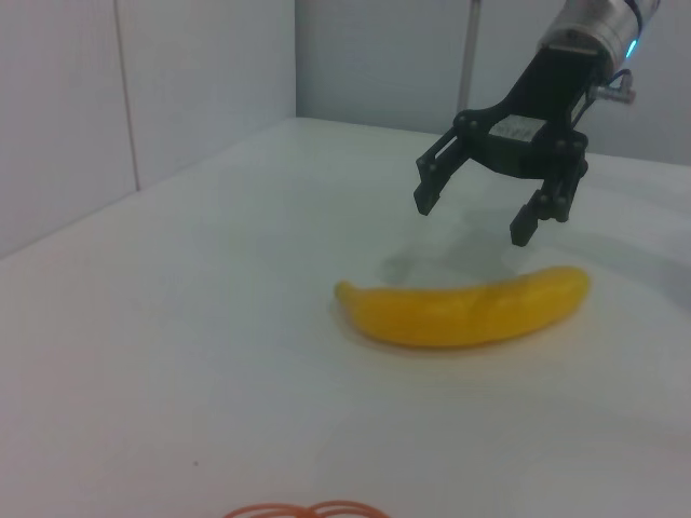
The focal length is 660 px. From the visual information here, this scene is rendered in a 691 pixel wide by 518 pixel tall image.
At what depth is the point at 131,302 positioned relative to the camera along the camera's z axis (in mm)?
461

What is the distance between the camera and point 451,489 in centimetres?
31.5

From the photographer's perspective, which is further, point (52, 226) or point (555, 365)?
point (52, 226)

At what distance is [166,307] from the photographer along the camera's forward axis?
45.6 cm

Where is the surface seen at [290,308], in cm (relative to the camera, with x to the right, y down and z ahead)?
(-3.3, 3.2, 45.8)

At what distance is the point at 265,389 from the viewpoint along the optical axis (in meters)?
0.38

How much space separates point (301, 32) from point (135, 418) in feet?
2.12

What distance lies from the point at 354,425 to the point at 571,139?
223 millimetres

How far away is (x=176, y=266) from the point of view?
511 mm

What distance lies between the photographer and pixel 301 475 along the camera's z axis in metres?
0.32

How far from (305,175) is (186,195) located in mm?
130

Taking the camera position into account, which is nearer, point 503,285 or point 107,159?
point 503,285

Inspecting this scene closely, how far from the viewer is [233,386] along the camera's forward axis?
379 mm

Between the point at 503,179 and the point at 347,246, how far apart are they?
0.24 m

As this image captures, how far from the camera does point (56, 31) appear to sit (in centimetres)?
50.4

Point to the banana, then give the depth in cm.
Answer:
[465,310], 40.7 cm

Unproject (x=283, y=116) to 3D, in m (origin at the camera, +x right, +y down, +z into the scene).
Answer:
(-0.074, -0.197, 0.886)

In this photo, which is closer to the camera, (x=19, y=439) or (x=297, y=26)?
(x=19, y=439)
